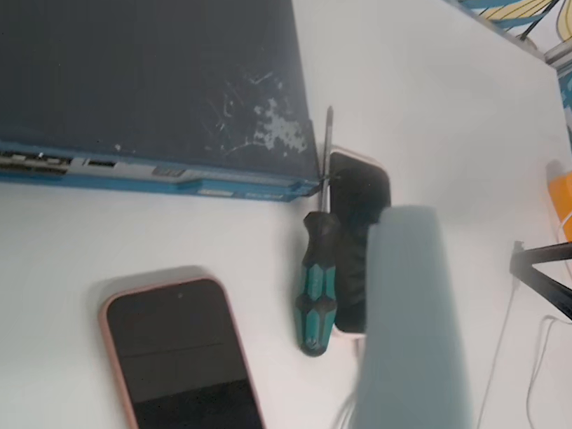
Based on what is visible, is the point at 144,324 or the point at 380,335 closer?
the point at 380,335

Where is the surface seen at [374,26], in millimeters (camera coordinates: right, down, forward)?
(97, -180, 510)

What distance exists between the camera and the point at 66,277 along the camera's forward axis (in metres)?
0.30

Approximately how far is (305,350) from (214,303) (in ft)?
0.24

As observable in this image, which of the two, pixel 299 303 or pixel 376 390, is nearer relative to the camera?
pixel 376 390

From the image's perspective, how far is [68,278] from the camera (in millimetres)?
297

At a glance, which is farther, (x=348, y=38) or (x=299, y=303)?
(x=348, y=38)

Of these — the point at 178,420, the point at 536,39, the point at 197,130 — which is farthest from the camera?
the point at 536,39

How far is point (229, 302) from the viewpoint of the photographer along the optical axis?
1.076 feet

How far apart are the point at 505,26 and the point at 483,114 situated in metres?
0.21

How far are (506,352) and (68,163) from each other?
0.43m

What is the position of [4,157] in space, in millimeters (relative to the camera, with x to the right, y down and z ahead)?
(-132, -23, 279)

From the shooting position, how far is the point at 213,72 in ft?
1.09

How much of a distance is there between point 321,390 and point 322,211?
0.13 metres

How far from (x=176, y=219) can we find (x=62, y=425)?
0.13 metres

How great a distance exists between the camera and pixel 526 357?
0.49 metres

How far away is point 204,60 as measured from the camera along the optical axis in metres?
0.33

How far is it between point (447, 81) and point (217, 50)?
0.32 meters

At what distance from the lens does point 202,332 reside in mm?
313

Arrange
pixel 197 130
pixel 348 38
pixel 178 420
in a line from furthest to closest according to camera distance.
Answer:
pixel 348 38 → pixel 197 130 → pixel 178 420

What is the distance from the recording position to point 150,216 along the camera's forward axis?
1.088 feet

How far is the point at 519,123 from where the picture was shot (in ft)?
2.08

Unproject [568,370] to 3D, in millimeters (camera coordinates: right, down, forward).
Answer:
(370, 190, 537)
